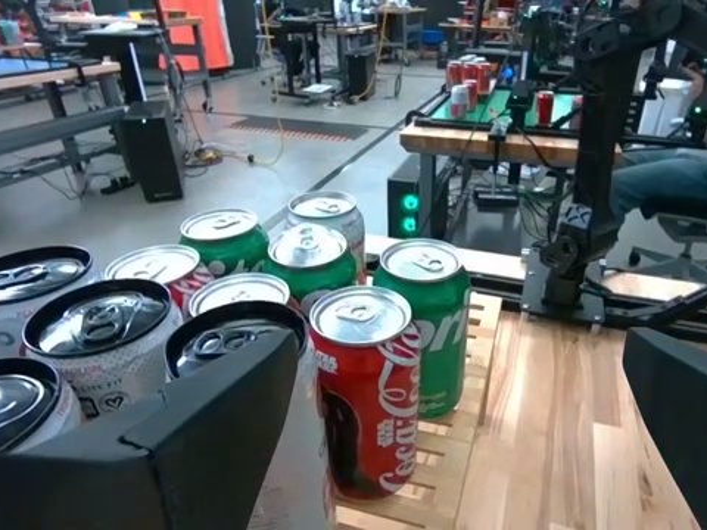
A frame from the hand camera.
Suppose someone stood far beyond both objects, looking straight back toward the camera. Which would be nearer to them, the green aluminium drink can at [223, 233] or the dark-topped can at [99, 330]?
The green aluminium drink can.

If every pixel's x were replaced by width minus x, which side would the green aluminium drink can at [223, 233] land on, right or left?
Right.

Which way should the dark-topped can at [99, 330] slide to reach the farther side edge of the photo, left or right?
Right.

